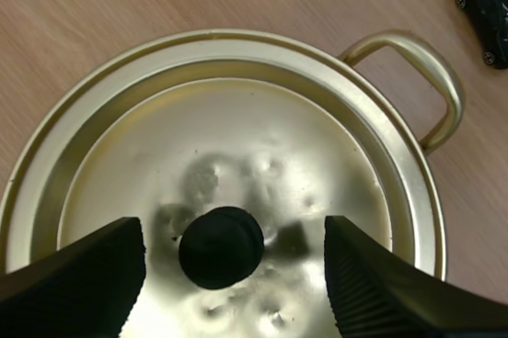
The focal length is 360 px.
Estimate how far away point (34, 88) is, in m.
0.218
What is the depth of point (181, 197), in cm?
14.2
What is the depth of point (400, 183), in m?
0.147
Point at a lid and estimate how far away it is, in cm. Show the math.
Location: (198, 122)
Opposite edges: (5, 196), (437, 196)
Apparent size = 437 - 5 = 432 px
Physical size: about 17.2 cm
Distance from the camera = focal length * physical size / apparent size = 360 * 17.2 / 432 = 14.3 cm
